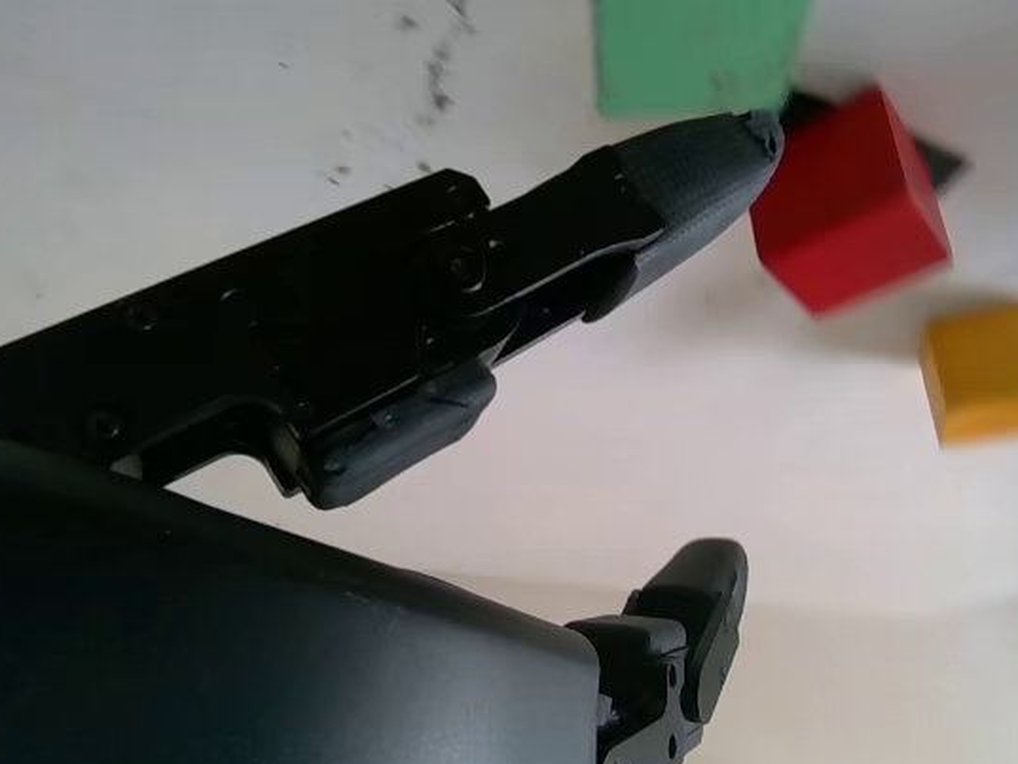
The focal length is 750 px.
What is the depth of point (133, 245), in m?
0.305
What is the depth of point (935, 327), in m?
0.357
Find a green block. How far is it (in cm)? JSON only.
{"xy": [698, 54], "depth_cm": 17.5}
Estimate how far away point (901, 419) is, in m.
0.448
